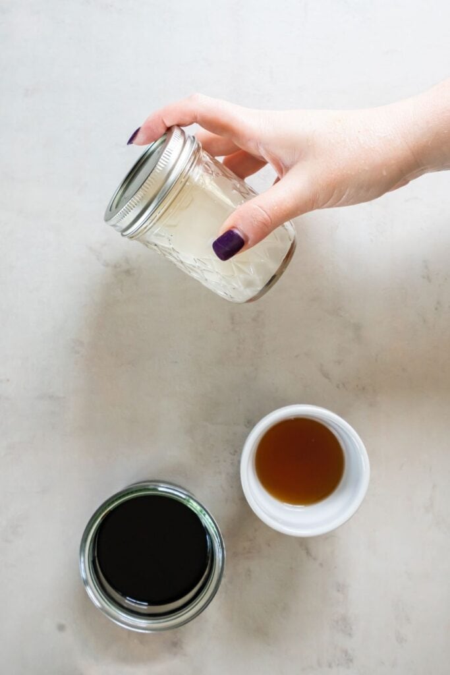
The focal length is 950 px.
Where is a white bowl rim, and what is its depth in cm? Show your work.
Pixel: (250, 467)
Opposite edges: (281, 408), (325, 533)
Size in pixels = sqrt((325 - 281)**2 + (533 - 408)**2) = 133 px
True size ~ 8.5 cm
Depth = focal length * true size / size in pixels = 950 * 8.5 / 133 = 60.7 cm
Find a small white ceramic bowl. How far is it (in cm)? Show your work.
Pixel: (323, 508)
Opposite edges: (258, 516), (360, 438)
Size in pixels = sqrt((360 - 258)**2 + (516 - 438)**2) = 128 px
True size ~ 8.3 cm
Depth = focal length * true size / size in pixels = 950 * 8.3 / 128 = 61.6 cm
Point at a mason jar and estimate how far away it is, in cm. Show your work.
Pixel: (195, 218)
Opposite edges: (134, 165), (272, 284)
Size in pixels = sqrt((272 - 134)**2 + (284 - 165)**2) = 182 px
True size ~ 10.7 cm
Depth = focal length * true size / size in pixels = 950 * 10.7 / 182 = 55.9 cm
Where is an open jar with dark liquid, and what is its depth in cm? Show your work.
Pixel: (151, 557)
Opposite edges: (143, 631), (161, 482)
Size in pixels = sqrt((161 - 143)**2 + (631 - 482)**2) = 150 px
True size ~ 9.9 cm
Depth = focal length * true size / size in pixels = 950 * 9.9 / 150 = 62.7 cm
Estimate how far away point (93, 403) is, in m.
0.651
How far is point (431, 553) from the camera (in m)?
0.654
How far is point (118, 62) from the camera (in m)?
0.651
